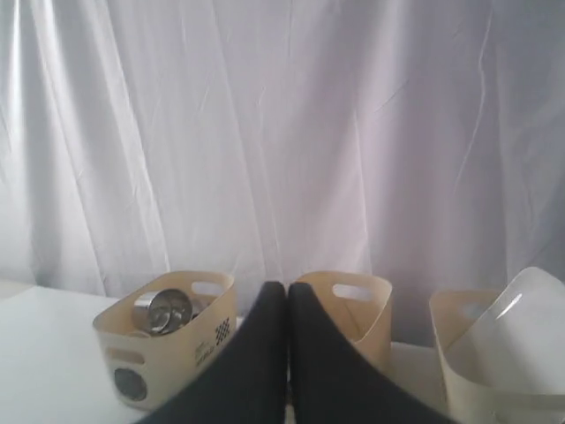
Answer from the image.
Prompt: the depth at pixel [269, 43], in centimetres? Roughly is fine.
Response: About 85 centimetres.

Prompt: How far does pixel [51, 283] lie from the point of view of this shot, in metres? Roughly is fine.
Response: I'd estimate 1.34 metres.

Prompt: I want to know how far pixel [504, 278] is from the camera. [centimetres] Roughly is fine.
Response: Its depth is about 79 centimetres.

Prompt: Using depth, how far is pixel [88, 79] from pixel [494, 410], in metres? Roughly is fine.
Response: 1.04 metres

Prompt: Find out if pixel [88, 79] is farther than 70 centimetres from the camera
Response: Yes

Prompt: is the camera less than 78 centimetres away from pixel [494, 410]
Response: Yes

